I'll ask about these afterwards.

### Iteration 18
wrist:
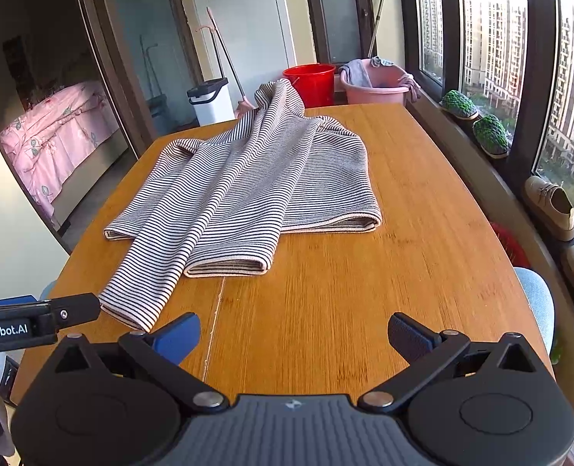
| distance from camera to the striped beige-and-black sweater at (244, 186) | 13.5 in |

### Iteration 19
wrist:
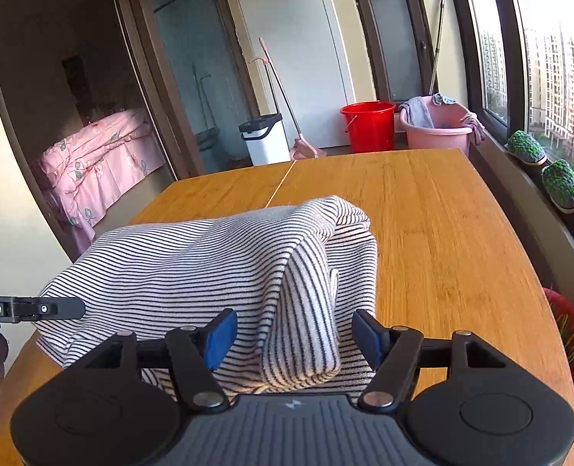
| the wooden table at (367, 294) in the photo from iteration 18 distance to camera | 8.5 in |
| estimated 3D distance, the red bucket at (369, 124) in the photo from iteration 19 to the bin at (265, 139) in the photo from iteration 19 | 23.3 in |
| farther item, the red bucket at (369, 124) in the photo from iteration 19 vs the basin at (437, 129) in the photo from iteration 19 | the red bucket |
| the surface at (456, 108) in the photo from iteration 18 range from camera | 40.2 in |
